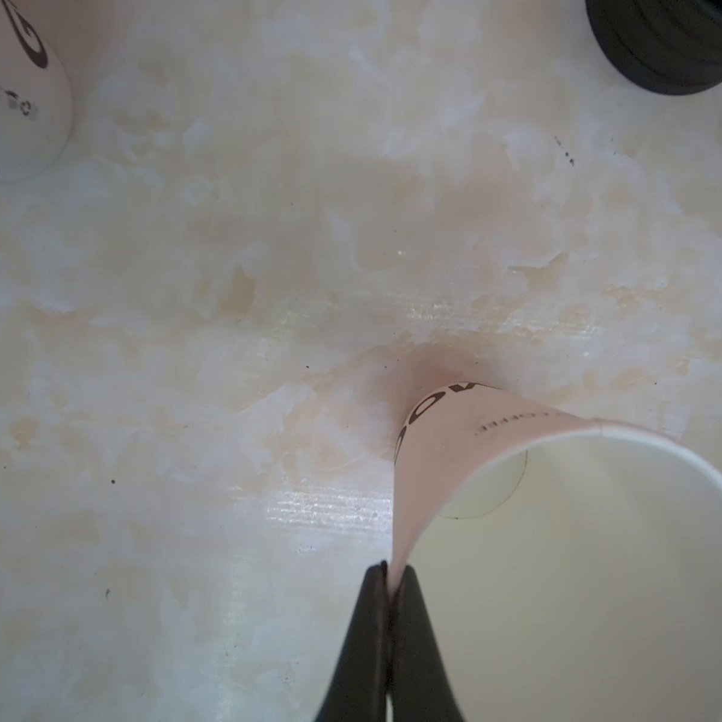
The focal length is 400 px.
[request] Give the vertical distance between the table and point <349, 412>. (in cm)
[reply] 0.0 centimeters
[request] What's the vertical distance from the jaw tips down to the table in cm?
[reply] 9.8 centimeters
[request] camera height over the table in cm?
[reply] 18.5 centimeters
